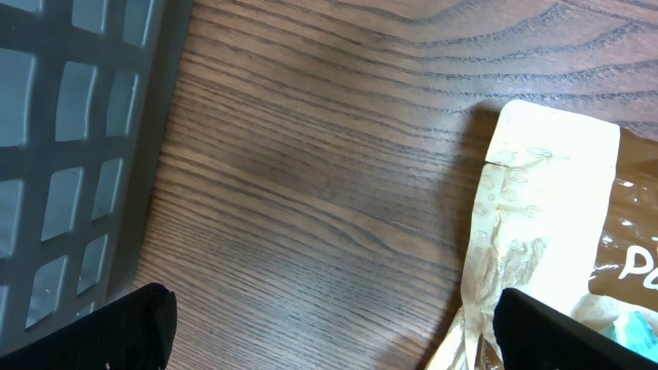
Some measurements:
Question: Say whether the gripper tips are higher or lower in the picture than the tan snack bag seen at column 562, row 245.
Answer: Lower.

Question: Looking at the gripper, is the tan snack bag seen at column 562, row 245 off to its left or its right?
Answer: Right.

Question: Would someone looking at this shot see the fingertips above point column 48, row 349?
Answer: Yes.

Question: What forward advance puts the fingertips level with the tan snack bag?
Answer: Approx. 3.0 cm.

